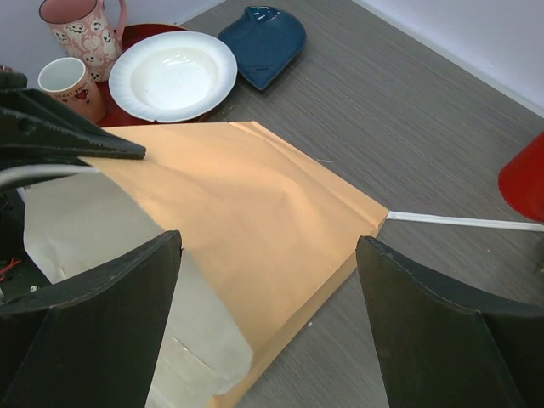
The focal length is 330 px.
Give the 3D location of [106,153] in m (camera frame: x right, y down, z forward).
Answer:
(-0.107, -0.032, 0.213)

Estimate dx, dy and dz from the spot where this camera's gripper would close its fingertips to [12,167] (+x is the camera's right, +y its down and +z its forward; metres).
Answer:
(-0.134, -0.037, 0.023)

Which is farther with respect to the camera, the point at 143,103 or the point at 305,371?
the point at 143,103

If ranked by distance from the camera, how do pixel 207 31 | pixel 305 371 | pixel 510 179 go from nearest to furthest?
pixel 305 371, pixel 510 179, pixel 207 31

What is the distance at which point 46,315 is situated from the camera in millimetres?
62

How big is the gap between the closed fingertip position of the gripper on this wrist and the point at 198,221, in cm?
7.6

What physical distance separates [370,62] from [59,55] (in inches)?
22.90

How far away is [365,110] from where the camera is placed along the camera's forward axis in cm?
55.5

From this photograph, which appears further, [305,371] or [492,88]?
[492,88]

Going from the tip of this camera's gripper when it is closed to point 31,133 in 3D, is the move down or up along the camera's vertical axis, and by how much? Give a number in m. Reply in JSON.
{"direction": "up", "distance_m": 0.055}

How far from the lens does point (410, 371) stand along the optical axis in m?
0.09

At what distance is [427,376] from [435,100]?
0.58m

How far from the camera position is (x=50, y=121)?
0.20 metres

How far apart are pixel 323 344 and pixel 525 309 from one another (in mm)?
358

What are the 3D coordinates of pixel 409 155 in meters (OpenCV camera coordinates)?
(0.211, -0.075, 0.514)

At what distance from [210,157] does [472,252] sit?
1.224 ft

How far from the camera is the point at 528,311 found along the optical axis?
0.213 feet

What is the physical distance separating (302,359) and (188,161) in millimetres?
270

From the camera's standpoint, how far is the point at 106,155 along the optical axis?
0.21m

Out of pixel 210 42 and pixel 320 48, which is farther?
pixel 320 48

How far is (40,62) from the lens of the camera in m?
0.61

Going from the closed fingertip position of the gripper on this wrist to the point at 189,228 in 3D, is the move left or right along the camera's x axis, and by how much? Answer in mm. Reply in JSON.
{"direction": "left", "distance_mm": 48}

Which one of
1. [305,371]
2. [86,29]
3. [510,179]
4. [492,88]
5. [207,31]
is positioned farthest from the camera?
[207,31]

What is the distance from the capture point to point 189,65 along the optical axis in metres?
0.58

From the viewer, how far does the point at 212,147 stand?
0.30 meters

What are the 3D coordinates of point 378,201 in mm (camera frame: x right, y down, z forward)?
(152, -4, 479)

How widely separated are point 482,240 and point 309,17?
0.52 m
